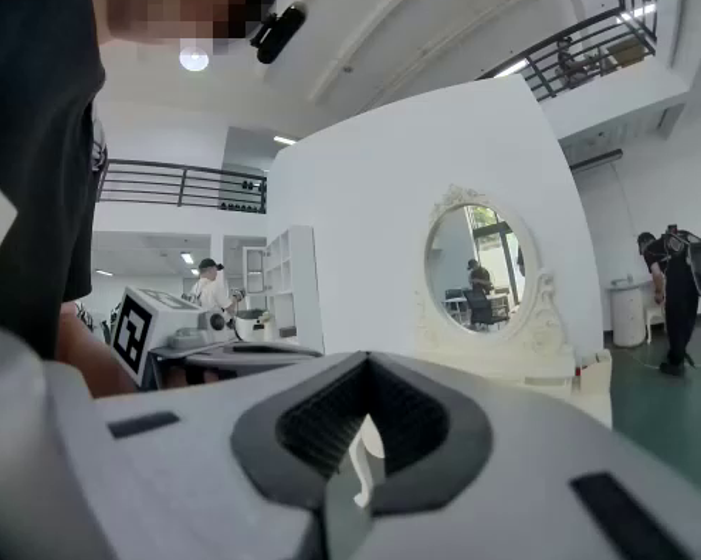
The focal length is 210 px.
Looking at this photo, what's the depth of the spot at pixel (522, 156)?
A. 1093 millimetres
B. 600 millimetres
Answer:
B.
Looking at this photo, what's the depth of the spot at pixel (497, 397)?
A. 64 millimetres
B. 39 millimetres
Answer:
A.
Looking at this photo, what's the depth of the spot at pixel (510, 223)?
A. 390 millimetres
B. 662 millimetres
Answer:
B.
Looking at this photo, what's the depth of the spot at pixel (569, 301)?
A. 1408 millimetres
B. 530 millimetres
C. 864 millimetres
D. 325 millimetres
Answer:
B.
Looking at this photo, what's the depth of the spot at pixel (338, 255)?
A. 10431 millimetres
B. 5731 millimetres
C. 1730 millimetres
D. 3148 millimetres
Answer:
C.
